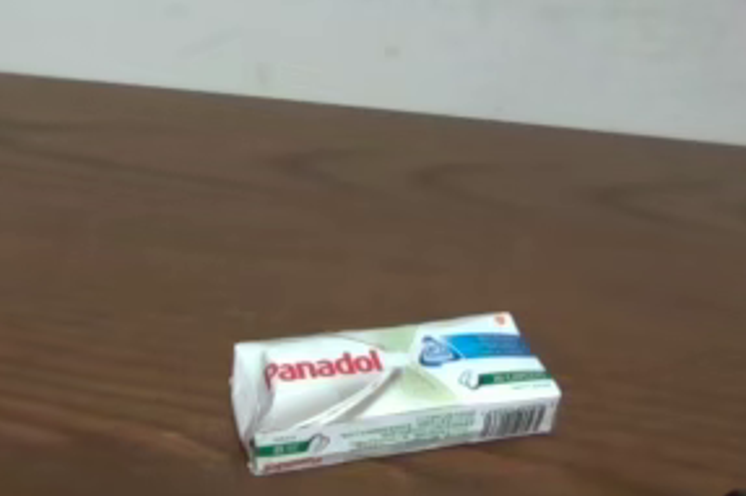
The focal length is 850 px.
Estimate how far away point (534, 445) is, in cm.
34.2
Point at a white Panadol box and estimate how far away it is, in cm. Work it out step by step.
Position in the image: (360, 393)
Opposite edges: (234, 411), (542, 365)
Apparent size = sqrt((542 - 234)**2 + (411 - 365)**2) = 311 px
Physical size ~ 12.3 cm
Depth = focal length * physical size / apparent size = 850 * 12.3 / 311 = 33.6 cm
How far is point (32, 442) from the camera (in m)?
0.324
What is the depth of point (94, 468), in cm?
31.6
